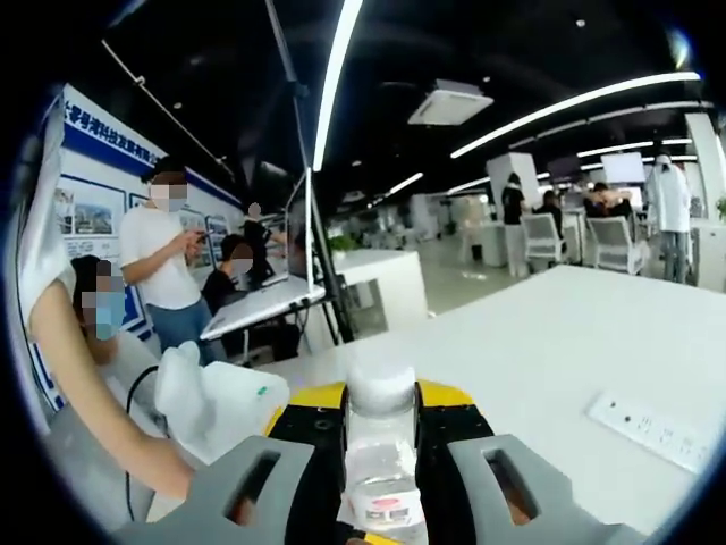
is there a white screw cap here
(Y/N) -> Y
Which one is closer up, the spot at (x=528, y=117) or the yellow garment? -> I can't tell, because I don't see any yellow garment.
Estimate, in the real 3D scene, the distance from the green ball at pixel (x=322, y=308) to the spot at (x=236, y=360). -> The camera can't see the green ball from here.
